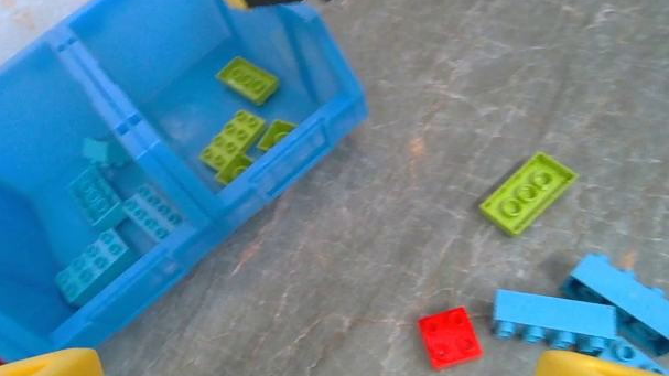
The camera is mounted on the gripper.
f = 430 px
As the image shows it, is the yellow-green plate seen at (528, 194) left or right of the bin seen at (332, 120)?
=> right
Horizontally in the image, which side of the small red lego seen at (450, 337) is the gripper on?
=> left
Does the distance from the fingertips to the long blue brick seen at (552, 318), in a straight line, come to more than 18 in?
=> no
